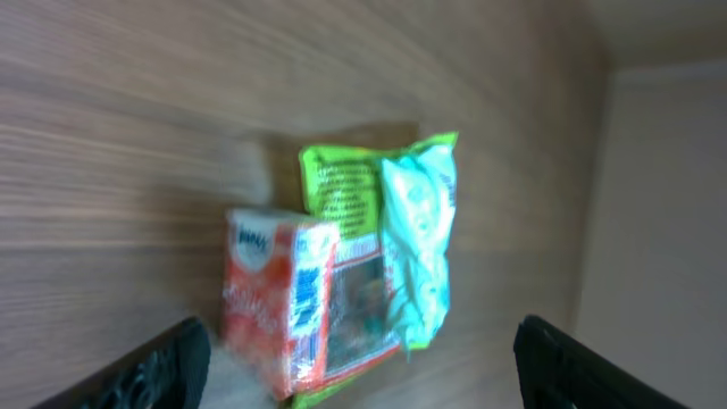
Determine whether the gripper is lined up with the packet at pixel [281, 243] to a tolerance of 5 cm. yes
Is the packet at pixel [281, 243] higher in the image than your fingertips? Yes.
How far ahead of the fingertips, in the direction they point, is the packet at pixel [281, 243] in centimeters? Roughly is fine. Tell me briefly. 6 cm from the fingertips.
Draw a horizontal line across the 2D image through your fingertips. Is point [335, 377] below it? Yes.
